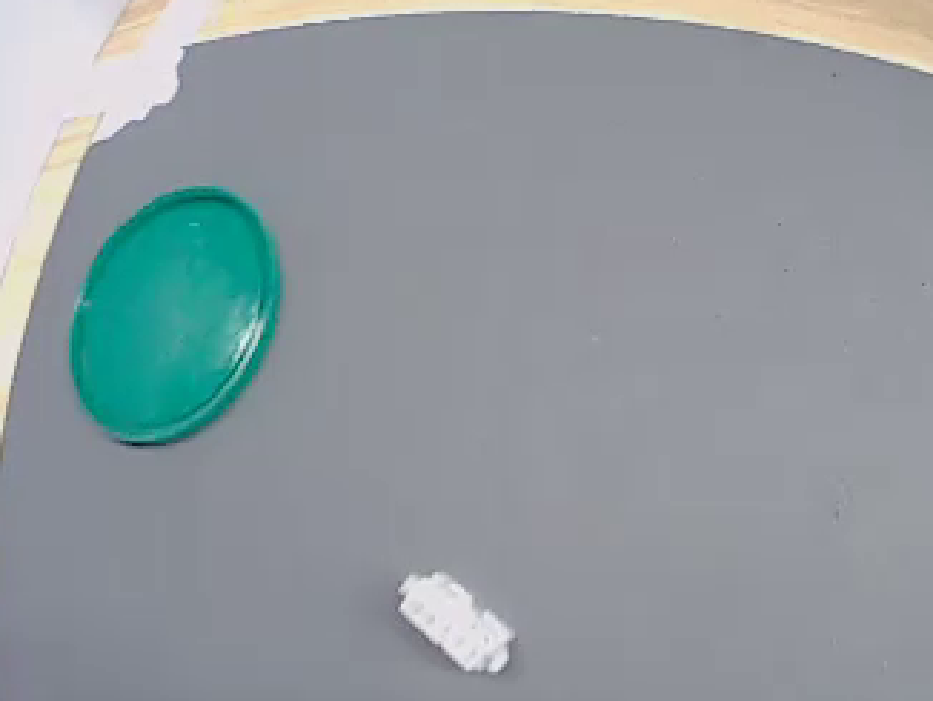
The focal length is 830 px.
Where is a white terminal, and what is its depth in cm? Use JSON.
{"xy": [470, 636], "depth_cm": 18.7}
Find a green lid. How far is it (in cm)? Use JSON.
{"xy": [178, 301], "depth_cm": 23.3}
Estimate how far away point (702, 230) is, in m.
0.221
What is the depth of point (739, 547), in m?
0.202
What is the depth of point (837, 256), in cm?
21.5
